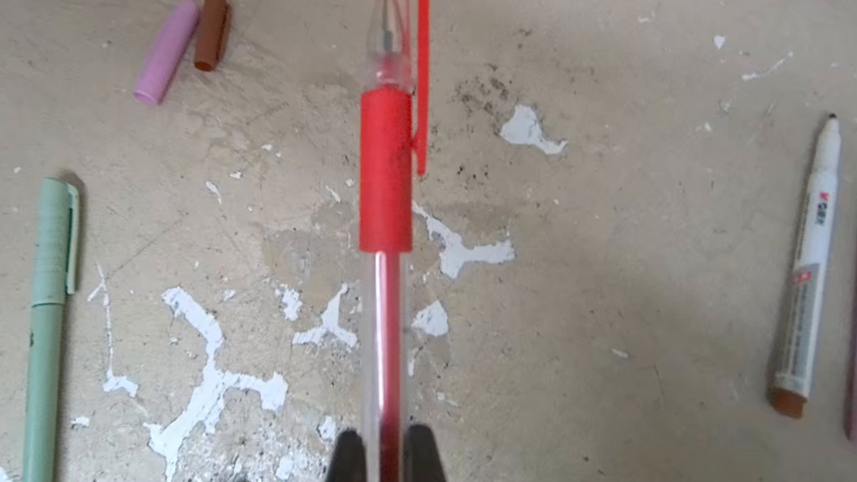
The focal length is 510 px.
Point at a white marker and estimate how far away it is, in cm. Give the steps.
Pixel: (812, 253)
Edge pixels: (785, 414), (838, 126)
Apparent size = √((838 - 785)² + (414 - 126)²) = 293 px
Actual size ≈ 12.5 cm
Depth = focal length × actual size / apparent size = 510 × 12.5 / 293 = 21.8 cm
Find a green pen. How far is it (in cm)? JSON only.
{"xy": [56, 256], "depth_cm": 23.4}
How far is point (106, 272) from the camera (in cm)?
24.0
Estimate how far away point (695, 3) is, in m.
0.271
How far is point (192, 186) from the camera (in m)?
0.252
